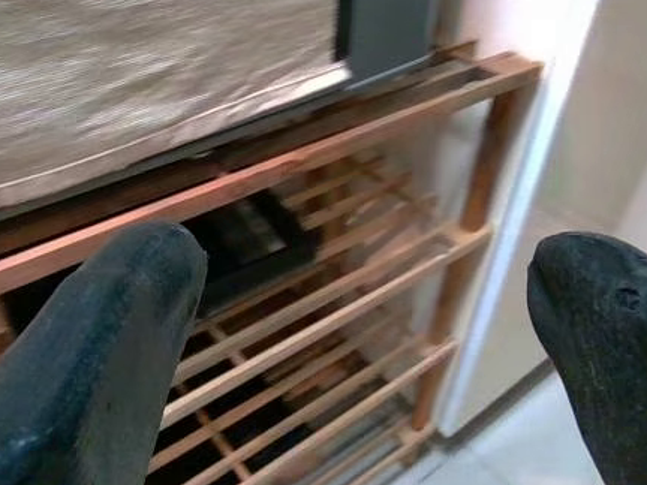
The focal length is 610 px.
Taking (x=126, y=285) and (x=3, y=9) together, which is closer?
(x=126, y=285)

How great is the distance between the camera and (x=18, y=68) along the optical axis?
0.26 meters

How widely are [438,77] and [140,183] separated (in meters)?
0.26

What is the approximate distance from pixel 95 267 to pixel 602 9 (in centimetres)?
49.4

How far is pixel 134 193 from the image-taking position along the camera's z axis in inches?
13.27

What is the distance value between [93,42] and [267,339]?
0.32m

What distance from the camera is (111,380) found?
66 mm

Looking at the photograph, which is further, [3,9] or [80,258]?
[80,258]

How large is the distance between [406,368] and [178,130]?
50.7 centimetres

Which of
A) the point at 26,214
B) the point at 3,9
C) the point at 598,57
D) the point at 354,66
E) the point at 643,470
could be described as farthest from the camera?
the point at 598,57

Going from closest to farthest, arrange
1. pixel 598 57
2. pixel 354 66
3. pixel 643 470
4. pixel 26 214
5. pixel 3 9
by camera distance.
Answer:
pixel 643 470 → pixel 3 9 → pixel 26 214 → pixel 354 66 → pixel 598 57

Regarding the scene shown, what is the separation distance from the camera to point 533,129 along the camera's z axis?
0.54m

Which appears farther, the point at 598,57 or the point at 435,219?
the point at 435,219

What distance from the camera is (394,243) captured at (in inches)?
25.52

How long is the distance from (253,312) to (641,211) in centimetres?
57.7

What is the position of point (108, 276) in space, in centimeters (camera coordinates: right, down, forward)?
(-2.7, 0.4, 7.6)

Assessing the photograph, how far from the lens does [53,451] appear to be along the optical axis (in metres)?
0.06

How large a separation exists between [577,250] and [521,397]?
0.95 m

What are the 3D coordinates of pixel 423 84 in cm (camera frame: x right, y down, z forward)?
(7.7, -12.3, 46.5)

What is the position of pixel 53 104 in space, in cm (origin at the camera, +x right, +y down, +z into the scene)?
(-12.8, -6.5, 27.7)

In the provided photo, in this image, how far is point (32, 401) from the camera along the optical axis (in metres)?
0.06

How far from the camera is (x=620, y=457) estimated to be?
8.0 cm

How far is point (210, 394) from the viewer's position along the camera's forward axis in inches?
18.73
